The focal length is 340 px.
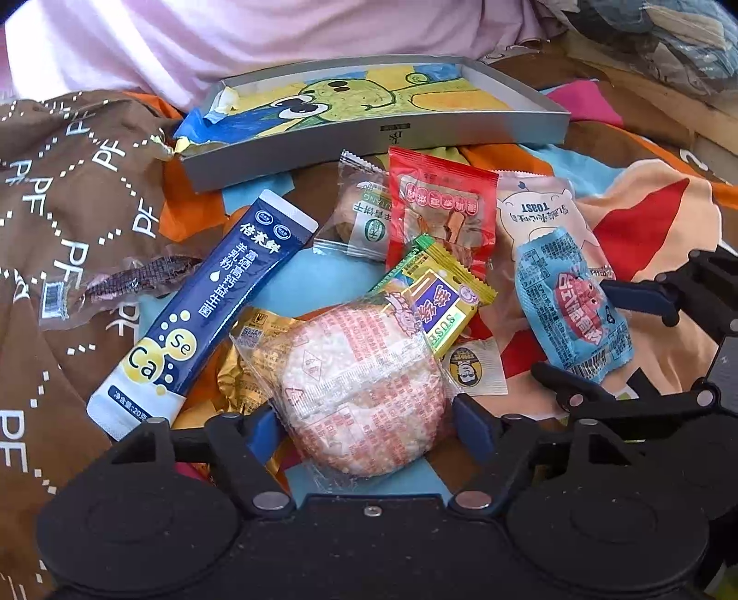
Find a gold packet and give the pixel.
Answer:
(248, 363)

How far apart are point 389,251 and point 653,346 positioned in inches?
7.20

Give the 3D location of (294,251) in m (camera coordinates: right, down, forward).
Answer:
(-0.049, -0.041, 0.208)

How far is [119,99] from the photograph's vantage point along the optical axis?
19.7cm

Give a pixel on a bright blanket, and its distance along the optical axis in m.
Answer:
[646, 222], 0.208 m

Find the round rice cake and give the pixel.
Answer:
(364, 387)

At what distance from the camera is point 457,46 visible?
41.0 centimetres

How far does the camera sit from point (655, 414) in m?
0.10

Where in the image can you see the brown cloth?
(56,194)

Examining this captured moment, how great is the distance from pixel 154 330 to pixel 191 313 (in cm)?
2.2

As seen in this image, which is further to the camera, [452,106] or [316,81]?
[316,81]

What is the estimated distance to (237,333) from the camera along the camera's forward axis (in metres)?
0.18

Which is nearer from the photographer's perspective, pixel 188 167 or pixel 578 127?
pixel 188 167

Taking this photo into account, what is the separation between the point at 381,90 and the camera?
358mm

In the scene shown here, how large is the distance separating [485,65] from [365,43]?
173 mm

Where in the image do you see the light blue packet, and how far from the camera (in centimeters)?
(572, 309), 16.9 centimeters

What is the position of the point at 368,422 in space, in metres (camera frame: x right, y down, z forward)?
(-0.002, 0.040, 0.129)

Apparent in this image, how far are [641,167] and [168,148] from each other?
40.4 centimetres

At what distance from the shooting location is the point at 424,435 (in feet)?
0.44

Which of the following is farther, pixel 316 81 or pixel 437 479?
pixel 316 81

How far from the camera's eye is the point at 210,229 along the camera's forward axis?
0.796ft

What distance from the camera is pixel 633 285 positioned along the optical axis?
6.03 inches
